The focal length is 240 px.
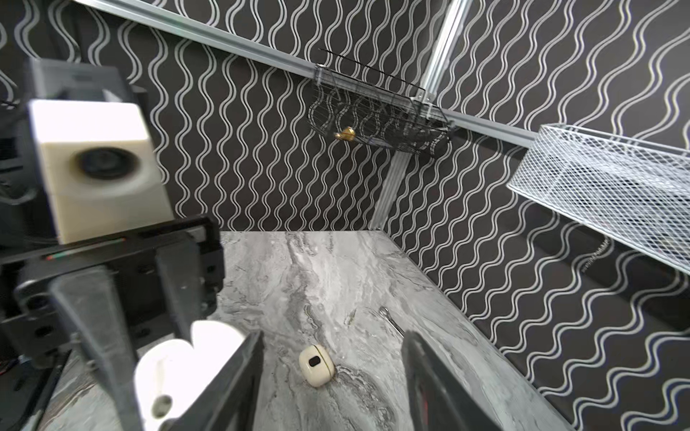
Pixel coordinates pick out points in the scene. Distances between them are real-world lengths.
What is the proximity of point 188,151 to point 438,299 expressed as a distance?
685mm

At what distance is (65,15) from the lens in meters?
0.380

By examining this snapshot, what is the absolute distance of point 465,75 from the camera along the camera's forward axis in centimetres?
64.7

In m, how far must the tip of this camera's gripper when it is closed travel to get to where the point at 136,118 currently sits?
0.117

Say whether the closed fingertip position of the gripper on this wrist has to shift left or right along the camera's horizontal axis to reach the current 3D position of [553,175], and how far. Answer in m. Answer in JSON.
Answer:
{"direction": "right", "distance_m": 0.341}

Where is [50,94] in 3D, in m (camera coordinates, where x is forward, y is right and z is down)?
(0.086, -0.101, -0.038)

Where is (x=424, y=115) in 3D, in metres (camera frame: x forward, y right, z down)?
(0.716, 0.274, -0.261)

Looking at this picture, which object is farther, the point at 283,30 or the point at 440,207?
the point at 440,207

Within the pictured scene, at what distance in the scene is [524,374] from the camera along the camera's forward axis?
50.2 centimetres

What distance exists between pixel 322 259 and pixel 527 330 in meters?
0.466

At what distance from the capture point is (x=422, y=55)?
685 millimetres

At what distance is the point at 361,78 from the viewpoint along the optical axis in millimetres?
635

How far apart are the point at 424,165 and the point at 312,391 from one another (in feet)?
2.111

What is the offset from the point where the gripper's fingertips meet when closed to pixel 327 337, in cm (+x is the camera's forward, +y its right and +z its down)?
(33.6, -0.7, 16.3)

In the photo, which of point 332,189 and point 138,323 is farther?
point 332,189

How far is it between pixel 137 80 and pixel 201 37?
0.142 metres

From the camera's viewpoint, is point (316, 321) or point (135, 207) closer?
point (135, 207)

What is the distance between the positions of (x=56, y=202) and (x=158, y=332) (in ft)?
0.296

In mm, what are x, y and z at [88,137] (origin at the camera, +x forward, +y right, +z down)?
(86, -88, -24)

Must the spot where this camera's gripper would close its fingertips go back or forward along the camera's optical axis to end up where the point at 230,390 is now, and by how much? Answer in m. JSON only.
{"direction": "back", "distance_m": 0.027}

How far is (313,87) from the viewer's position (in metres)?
0.593

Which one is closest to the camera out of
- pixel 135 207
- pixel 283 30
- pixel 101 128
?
pixel 101 128

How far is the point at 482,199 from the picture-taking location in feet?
1.976

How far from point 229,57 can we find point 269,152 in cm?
20.7

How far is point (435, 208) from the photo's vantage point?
71.7 centimetres

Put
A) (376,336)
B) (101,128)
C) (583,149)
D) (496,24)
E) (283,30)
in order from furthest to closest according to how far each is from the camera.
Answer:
(496,24) > (283,30) > (376,336) > (583,149) > (101,128)

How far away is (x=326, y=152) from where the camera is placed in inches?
27.33
